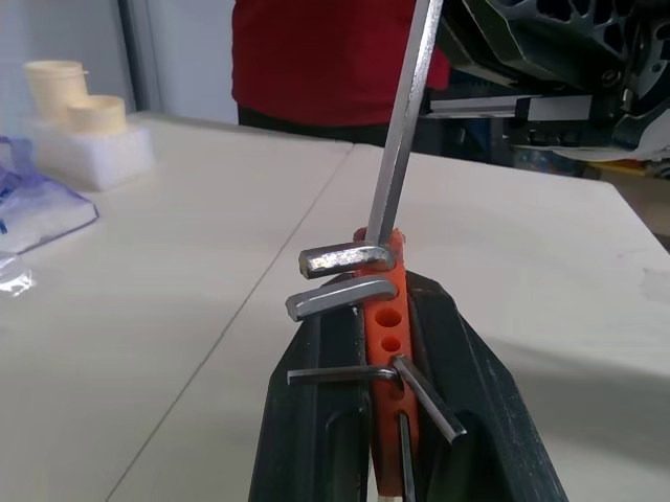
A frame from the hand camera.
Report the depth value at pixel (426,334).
7 centimeters.
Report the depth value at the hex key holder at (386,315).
7 centimeters.
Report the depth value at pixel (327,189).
50 centimeters.
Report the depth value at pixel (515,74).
11 centimeters.
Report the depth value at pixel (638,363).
29 centimeters.
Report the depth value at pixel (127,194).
46 centimeters.
